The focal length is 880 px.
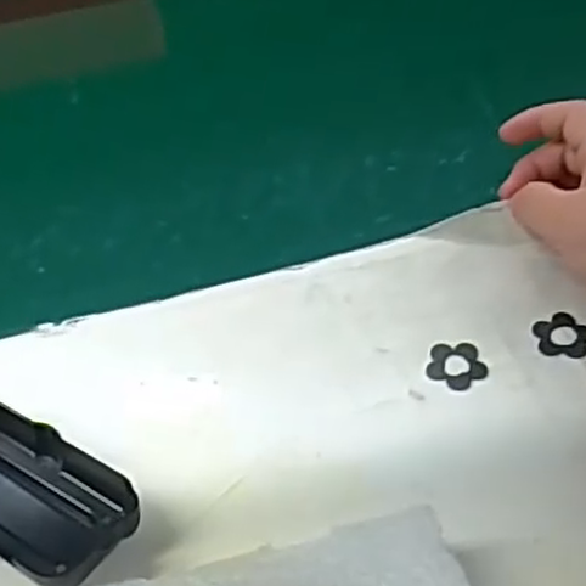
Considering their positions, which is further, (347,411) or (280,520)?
(347,411)

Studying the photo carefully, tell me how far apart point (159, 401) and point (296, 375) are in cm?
6.4

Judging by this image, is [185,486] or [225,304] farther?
[225,304]

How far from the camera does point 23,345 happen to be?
417 mm

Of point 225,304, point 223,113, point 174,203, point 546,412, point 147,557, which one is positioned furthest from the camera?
point 223,113

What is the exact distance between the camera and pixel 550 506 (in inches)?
13.87

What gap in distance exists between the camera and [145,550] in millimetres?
336

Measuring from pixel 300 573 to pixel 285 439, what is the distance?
0.311 ft

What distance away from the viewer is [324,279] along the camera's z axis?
1.478 feet

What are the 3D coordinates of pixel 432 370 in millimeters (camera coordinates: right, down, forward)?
(63, 36, 408)

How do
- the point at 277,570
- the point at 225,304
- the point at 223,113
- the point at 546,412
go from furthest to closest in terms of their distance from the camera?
1. the point at 223,113
2. the point at 225,304
3. the point at 546,412
4. the point at 277,570

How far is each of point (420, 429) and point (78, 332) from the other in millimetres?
171

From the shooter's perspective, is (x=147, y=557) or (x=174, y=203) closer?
(x=147, y=557)

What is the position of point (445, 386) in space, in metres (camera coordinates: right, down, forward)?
(0.068, 0.043, 0.401)

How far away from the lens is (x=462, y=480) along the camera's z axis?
0.36 m

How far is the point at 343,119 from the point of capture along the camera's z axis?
1.920 ft

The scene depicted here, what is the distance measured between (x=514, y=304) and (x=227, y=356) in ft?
0.46

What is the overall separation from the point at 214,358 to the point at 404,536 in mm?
147

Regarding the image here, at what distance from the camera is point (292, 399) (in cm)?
39.7

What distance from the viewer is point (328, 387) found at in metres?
0.40

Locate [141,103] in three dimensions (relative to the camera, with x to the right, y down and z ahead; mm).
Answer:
(-103, -127, 605)

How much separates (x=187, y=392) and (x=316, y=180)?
0.577 feet

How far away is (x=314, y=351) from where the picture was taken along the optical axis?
41.8cm
